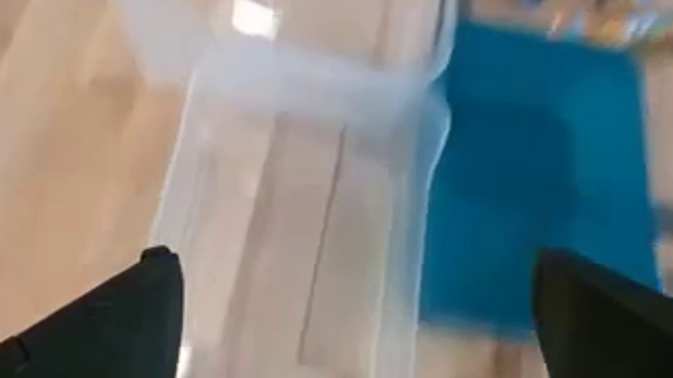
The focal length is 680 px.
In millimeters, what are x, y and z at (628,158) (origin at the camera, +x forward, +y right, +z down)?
(441, 188, -20)

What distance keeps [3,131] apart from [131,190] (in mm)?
86

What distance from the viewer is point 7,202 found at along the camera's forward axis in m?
0.383

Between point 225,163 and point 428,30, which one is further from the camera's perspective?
point 428,30

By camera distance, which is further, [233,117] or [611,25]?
[611,25]

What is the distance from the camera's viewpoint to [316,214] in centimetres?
41.6

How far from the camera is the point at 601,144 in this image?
0.454m

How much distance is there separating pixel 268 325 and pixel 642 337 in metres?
0.320

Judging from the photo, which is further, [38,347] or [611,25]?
[611,25]

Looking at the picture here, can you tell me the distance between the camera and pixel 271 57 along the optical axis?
0.453 m

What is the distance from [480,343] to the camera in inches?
15.91

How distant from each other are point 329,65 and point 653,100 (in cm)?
23.8

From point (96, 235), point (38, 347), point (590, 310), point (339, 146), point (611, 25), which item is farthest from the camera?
point (611, 25)

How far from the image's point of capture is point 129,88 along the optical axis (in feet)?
1.394

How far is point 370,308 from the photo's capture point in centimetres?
40.0

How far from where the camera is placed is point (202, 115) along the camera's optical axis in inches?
16.82

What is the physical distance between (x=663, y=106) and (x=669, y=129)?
0.019 metres

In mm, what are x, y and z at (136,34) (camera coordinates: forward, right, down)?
(441, -133, -103)

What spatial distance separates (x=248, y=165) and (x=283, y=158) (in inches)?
0.90

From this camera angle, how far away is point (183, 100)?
16.88 inches

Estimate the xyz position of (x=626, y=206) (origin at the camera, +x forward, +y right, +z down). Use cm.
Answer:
(43.6, 18.4, 1.1)

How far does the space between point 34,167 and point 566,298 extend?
0.366 metres

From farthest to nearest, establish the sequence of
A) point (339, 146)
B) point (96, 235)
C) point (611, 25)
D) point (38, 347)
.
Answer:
point (611, 25) > point (339, 146) > point (96, 235) > point (38, 347)
